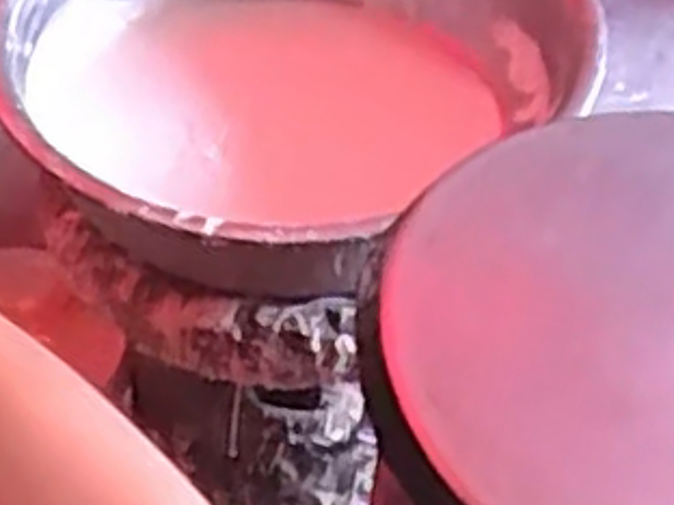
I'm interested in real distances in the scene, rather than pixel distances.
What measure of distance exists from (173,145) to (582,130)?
0.497 metres

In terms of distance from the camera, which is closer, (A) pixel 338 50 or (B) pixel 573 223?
(B) pixel 573 223

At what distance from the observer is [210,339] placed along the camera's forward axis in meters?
1.072

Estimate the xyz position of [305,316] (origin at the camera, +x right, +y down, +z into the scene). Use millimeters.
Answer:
(-26, 52, 1068)

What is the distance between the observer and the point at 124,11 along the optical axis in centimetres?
128.3

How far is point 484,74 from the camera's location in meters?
1.297

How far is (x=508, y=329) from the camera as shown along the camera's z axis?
28.58 inches

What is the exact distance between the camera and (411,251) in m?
0.756

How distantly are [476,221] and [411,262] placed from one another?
51 millimetres

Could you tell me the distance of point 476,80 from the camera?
4.286ft

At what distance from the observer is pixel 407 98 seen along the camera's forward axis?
134.4 centimetres

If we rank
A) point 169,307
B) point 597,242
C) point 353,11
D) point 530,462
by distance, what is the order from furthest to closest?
point 353,11
point 169,307
point 597,242
point 530,462

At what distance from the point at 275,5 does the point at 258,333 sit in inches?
18.70

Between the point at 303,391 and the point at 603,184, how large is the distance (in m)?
0.416

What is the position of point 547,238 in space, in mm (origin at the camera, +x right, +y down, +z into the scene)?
(123, -9, 774)

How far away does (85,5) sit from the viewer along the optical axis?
1.273 metres

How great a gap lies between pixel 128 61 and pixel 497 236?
59.9cm

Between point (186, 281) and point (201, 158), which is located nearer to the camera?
point (186, 281)

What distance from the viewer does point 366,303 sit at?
0.781m

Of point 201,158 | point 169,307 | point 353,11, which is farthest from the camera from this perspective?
point 353,11

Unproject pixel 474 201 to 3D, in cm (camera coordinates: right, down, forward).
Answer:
(8.1, -3.1, 78.0)

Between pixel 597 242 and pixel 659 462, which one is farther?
pixel 597 242

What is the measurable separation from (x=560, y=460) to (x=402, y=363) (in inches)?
3.70
